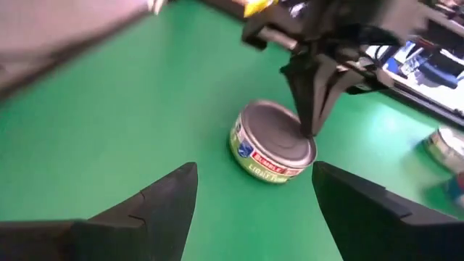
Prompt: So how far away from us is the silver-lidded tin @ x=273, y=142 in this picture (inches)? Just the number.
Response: 8.4

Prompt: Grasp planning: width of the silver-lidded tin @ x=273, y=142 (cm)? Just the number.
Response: 7.9

